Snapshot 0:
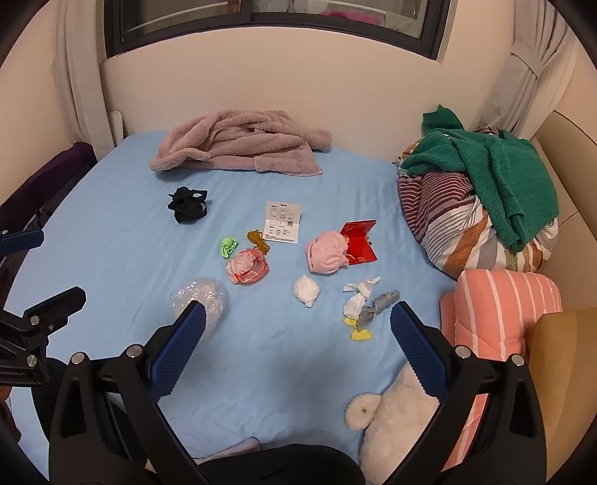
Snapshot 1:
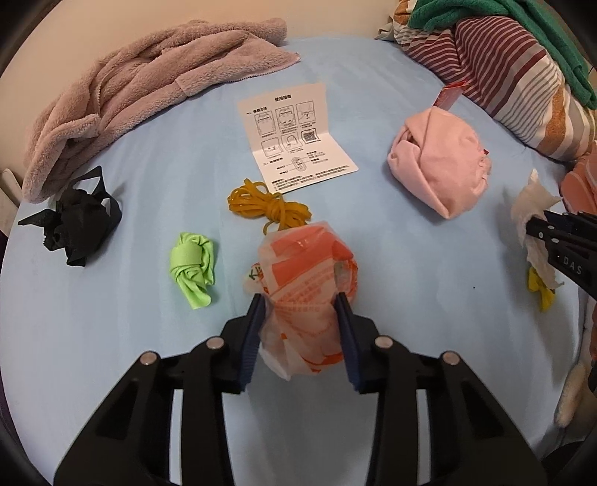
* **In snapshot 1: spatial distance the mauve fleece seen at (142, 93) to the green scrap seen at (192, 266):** 14.8 in
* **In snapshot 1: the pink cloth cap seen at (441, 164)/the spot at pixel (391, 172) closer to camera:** the pink cloth cap seen at (441, 164)
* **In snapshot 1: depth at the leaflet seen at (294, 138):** 9.0 in
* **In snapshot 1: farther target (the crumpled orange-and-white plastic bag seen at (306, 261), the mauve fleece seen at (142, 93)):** the mauve fleece
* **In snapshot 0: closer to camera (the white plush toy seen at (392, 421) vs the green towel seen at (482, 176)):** the white plush toy
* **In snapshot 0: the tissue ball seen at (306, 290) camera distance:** 18.0 in
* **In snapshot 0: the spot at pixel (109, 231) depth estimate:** 20.7 in
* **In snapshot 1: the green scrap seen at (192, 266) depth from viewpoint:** 5.9 in
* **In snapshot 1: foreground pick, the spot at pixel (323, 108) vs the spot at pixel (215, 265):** the spot at pixel (215, 265)
